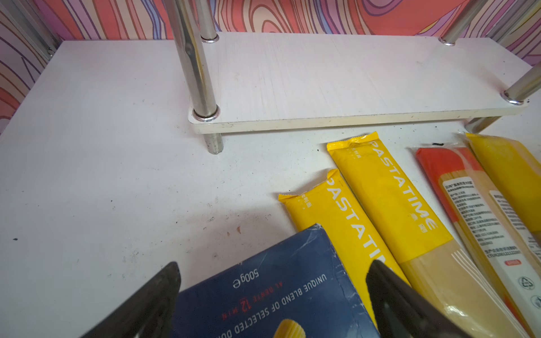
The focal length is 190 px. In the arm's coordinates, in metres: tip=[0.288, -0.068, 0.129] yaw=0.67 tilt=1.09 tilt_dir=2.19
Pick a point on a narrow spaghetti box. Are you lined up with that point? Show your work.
Narrow spaghetti box: at (286, 293)
Spot straight below the gripper: (264, 285)
Error right in the image ≈ 0.015 m
Error up in the image ≈ -0.005 m
Image right, in the arm's axes = (cos(yaw), sin(yaw)) = (cos(0.67), sin(0.67)) = (0.784, 0.621)
Image up, in the arm's axes = (-sin(yaw), cos(yaw)) = (-0.621, 0.784)
Move = error right × image right + error up × image up = 0.015 × (0.784, 0.621) + (-0.005) × (-0.621, 0.784) = (0.015, 0.005) m
Target = tip + move = (0.288, -0.068) + (0.015, 0.005) = (0.303, -0.063) m
Distance to move = √(0.015² + 0.005²) = 0.016 m
Lined up (within 0.02 m)? 0.016 < 0.02, so yes
